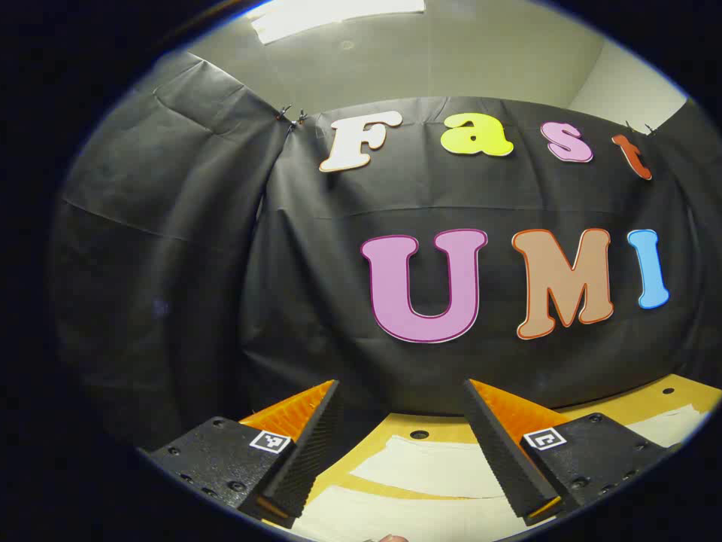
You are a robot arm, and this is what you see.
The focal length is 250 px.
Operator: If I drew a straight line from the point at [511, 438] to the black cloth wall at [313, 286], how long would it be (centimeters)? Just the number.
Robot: 66.8
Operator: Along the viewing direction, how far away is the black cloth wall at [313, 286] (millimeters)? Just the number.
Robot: 698
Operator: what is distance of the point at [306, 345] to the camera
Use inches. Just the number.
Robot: 27.6
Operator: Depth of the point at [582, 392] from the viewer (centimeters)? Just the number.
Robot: 40.1
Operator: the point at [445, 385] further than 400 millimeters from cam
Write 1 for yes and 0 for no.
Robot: 1
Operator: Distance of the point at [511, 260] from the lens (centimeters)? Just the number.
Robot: 50.7
